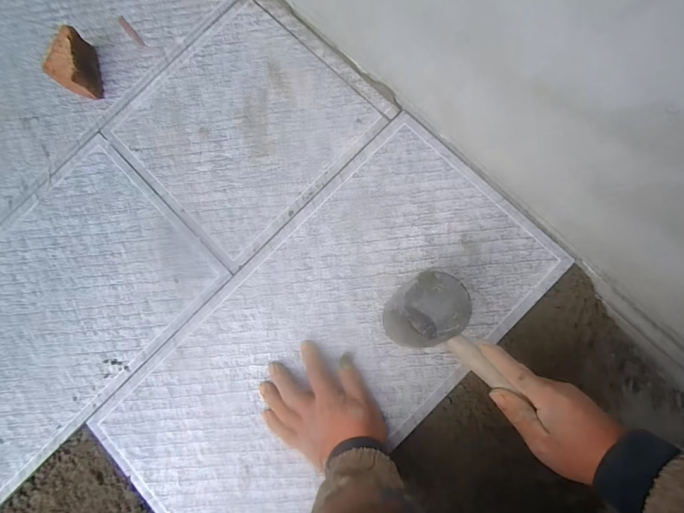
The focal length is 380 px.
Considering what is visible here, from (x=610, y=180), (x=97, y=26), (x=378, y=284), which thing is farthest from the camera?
(x=97, y=26)

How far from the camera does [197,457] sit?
0.489 m

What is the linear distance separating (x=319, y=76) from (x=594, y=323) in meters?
0.508

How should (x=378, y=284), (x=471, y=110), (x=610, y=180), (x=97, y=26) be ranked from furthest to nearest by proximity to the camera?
(x=97, y=26) > (x=378, y=284) > (x=471, y=110) > (x=610, y=180)

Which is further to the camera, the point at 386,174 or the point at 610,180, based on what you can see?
the point at 386,174

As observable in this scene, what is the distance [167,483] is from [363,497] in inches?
11.65

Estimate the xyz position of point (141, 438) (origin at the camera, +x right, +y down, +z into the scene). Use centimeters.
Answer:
(-26.5, 24.1, 50.0)

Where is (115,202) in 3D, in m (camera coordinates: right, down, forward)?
(-0.325, -0.077, 0.541)

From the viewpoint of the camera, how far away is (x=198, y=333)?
510mm

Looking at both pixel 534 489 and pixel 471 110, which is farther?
pixel 534 489

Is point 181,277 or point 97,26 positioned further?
point 97,26

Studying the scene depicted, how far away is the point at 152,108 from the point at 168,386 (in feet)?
1.300

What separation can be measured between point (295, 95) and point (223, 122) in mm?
112

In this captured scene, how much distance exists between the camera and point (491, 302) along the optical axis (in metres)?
0.483

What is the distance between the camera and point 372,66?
513 mm

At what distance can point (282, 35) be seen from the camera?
55.3 cm

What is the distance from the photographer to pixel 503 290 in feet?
1.584

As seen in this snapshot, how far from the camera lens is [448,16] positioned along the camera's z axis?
338 mm

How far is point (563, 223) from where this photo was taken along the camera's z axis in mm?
444

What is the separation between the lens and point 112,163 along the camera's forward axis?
21.71 inches

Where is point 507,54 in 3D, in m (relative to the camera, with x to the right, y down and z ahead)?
(0.139, -0.170, 0.316)

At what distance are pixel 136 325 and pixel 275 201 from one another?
0.257 metres

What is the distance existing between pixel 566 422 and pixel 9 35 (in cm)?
91.1
